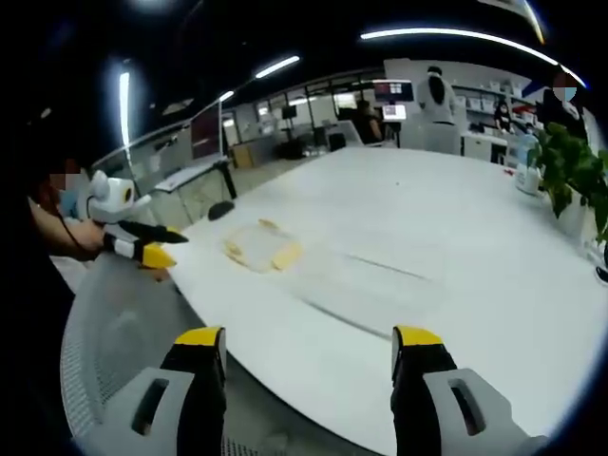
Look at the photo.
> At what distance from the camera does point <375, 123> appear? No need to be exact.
It's 96in away.
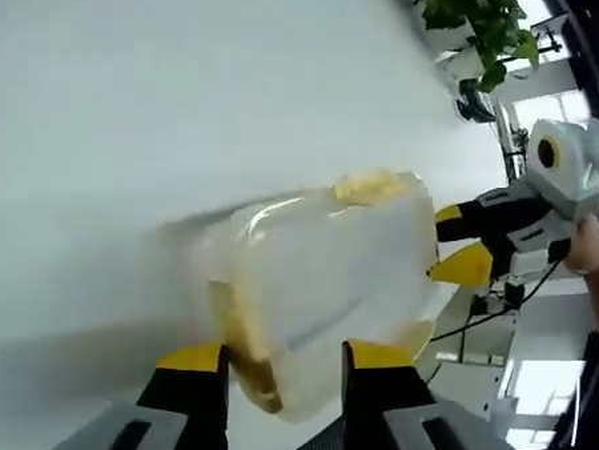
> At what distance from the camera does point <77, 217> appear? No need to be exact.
It's 4in away.
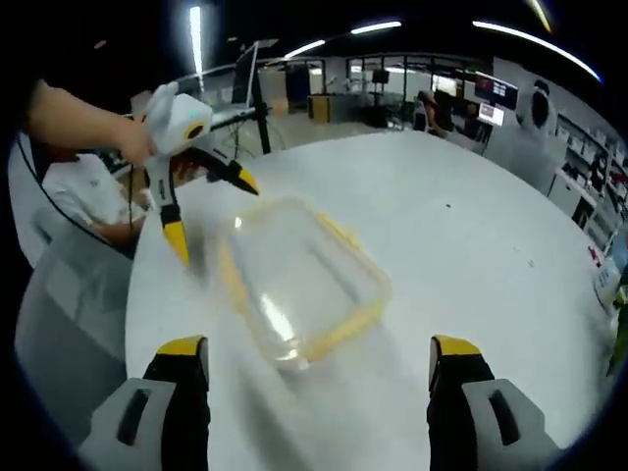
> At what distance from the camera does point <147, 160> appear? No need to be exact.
It's 7in away.
